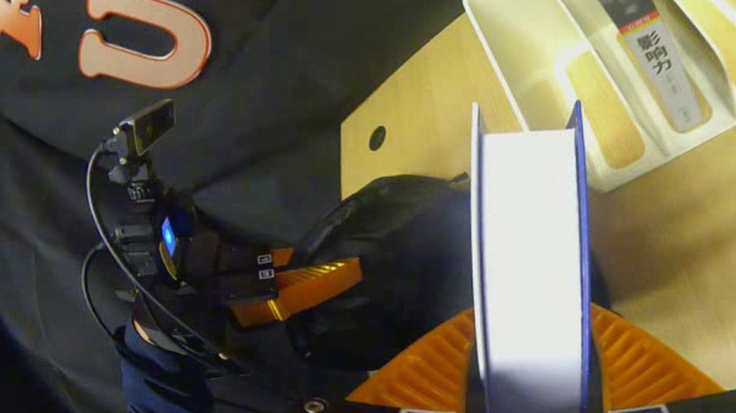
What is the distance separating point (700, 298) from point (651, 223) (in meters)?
0.103

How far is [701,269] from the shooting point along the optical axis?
25.2 cm

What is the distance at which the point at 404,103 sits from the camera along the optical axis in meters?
0.740

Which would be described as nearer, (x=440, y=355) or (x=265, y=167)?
(x=440, y=355)

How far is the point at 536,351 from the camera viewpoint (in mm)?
102

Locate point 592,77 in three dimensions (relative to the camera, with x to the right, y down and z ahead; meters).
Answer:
(0.263, -0.178, 0.382)

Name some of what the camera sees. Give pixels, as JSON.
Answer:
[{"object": "bag", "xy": [387, 243]}]

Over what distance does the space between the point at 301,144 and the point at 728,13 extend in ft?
3.244

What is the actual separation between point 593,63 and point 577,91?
0.048 m

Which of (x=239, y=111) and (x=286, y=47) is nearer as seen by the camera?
(x=286, y=47)

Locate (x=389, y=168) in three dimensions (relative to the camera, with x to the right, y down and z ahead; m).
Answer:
(0.040, -0.082, 0.746)

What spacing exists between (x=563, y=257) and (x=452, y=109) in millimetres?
549

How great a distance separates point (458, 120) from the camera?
0.592m

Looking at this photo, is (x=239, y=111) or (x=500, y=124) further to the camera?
(x=239, y=111)

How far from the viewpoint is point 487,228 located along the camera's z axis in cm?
11.2

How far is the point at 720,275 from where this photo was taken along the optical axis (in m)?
0.234

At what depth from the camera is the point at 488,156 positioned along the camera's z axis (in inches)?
4.48

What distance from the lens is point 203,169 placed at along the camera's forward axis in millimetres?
1077
